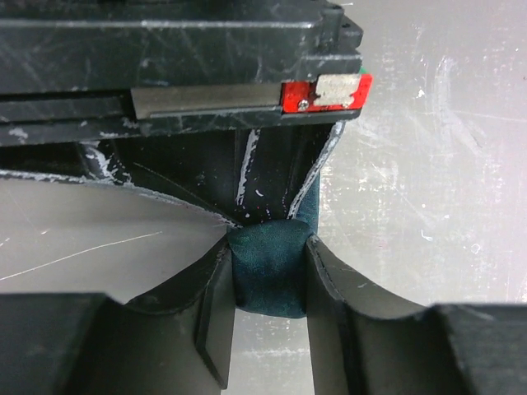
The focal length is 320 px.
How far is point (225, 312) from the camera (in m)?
0.108
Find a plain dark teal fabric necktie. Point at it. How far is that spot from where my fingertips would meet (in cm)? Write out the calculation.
Where the fingertips would meet: pixel (269, 239), depth ≈ 14.9 cm
Plain dark teal fabric necktie: pixel (265, 281), depth ≈ 13.0 cm
Forward = object depth − fingertip depth = 13.0 − 14.9 = -1.9 cm
Right of the fingertips ≈ -0.2 cm
Down from the fingertips ≈ 1.4 cm
Total distance = √(forward² + right² + down²) = √((-1.9)² + (-0.2)² + 1.4²) = 2.4 cm
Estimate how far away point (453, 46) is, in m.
0.151
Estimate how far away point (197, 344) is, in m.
0.071
